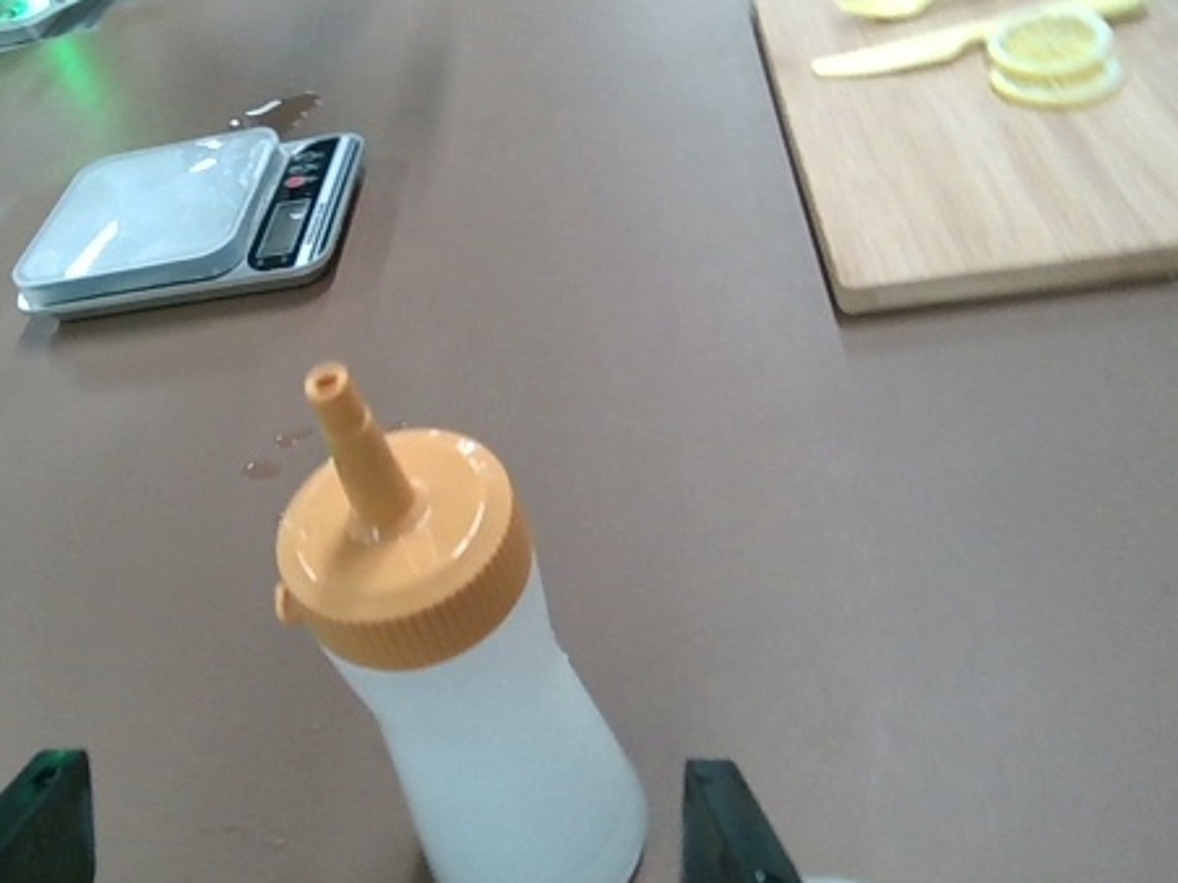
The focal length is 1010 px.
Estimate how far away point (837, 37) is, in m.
0.597
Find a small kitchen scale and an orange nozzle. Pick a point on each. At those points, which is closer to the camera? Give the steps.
Small kitchen scale: pixel (233, 212), depth: about 58.6 cm
Orange nozzle: pixel (379, 485), depth: about 20.3 cm
Depths: 20.3 < 58.6
Answer: orange nozzle
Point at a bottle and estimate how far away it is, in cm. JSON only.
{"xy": [407, 563], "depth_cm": 20.3}
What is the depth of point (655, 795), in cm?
32.4
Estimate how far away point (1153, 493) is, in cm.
35.3
